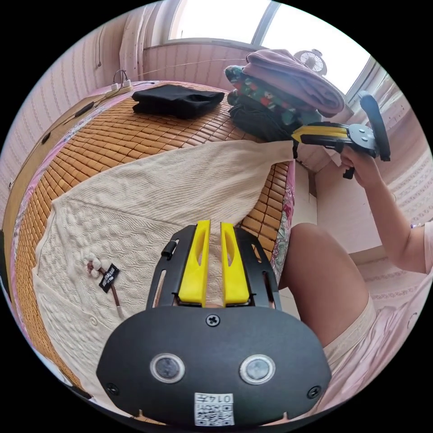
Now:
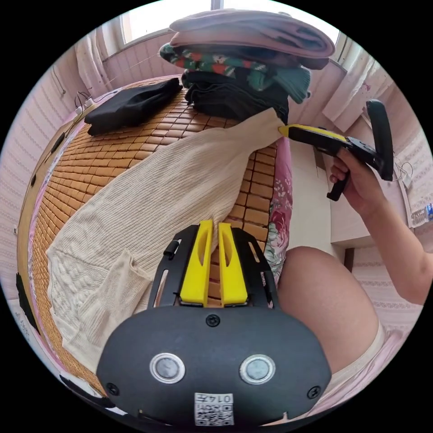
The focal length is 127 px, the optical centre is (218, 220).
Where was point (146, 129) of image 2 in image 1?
[194, 124]
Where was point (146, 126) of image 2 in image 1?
[194, 123]
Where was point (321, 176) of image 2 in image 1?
[311, 201]
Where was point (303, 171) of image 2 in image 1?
[297, 196]
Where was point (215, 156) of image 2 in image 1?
[251, 160]
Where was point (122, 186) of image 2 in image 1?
[178, 158]
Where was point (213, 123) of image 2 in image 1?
[247, 137]
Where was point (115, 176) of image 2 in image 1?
[163, 150]
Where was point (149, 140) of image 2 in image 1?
[199, 134]
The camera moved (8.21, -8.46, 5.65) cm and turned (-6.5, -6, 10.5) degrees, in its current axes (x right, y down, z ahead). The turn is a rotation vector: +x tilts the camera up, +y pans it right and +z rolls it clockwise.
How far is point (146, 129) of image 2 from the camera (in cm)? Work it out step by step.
Match in image 1: (194, 124)
Lens distortion: too large to triangulate
Depth ≈ 23.5 cm
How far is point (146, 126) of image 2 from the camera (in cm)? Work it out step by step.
Match in image 1: (194, 123)
Lens distortion: too large to triangulate
Depth ≈ 23.7 cm
